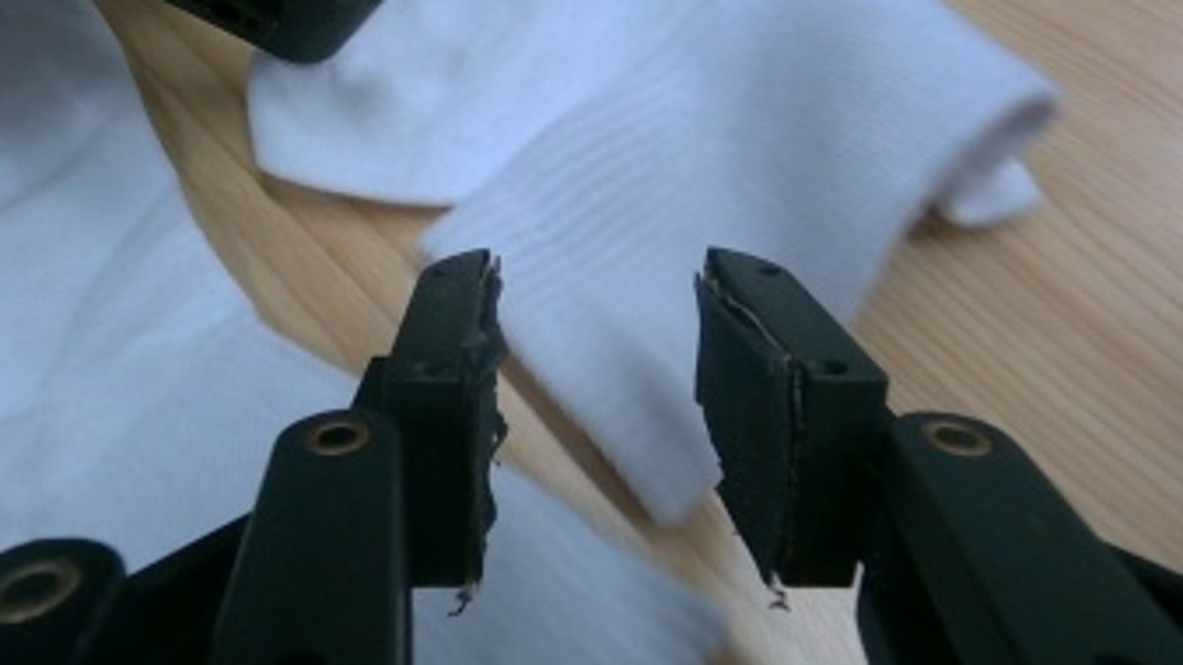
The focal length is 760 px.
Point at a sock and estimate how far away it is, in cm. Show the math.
Position in the image: (820, 113)
Edge pixels: (554, 390), (940, 4)
Span in pixels = sqrt((940 - 554)**2 + (390 - 4)**2) = 546 px
Actual span ~ 9.7 cm
Depth = focal length * actual span / span in pixels = 760 * 9.7 / 546 = 13.5 cm
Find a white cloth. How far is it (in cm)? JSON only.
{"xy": [663, 96], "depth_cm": 16.3}
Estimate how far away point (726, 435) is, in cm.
9.0
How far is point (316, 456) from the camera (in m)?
0.066
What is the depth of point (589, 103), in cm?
16.4
